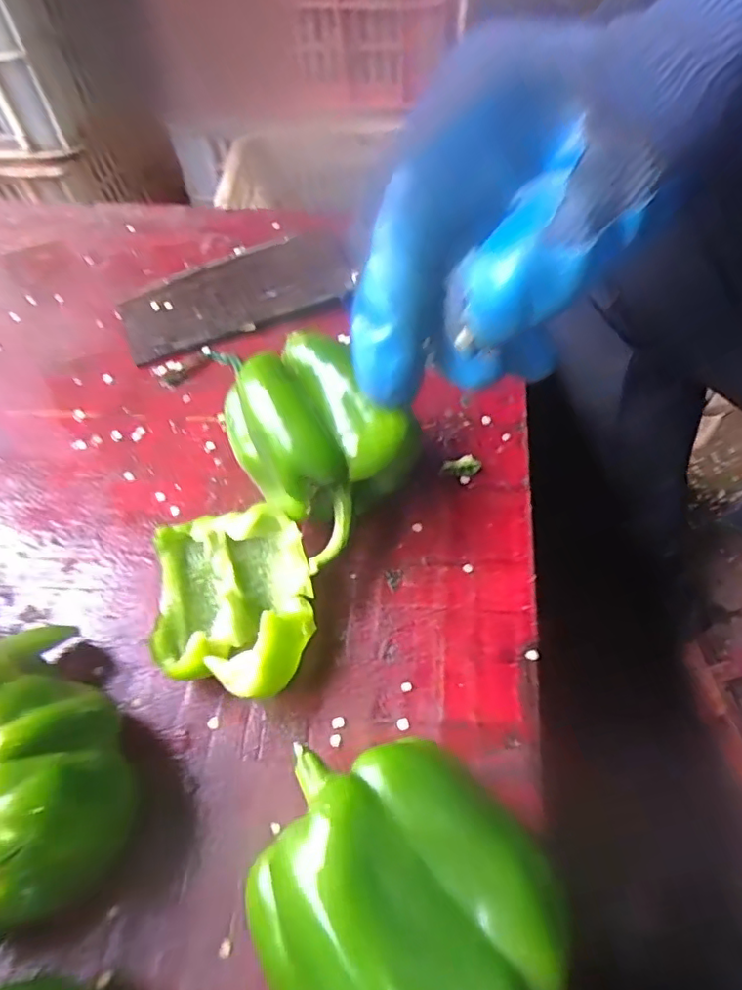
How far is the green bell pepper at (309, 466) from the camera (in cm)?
26.6
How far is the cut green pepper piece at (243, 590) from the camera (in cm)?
24.6
